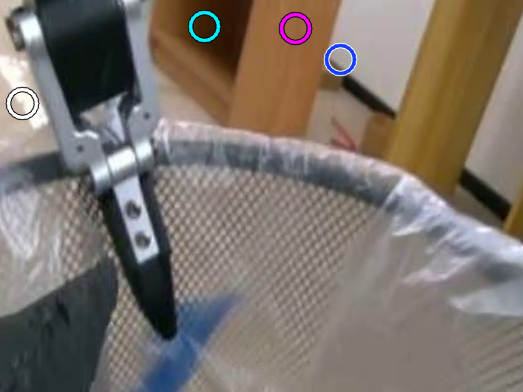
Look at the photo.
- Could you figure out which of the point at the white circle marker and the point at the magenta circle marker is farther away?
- The point at the magenta circle marker, by depth.
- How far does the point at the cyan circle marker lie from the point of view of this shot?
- I'd say 5.6 feet.
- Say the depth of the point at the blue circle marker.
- Looks like 8.0 feet.
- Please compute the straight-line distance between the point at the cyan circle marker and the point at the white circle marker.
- ~2.3 feet
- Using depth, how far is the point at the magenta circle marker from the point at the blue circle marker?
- Looks like 3.3 feet.
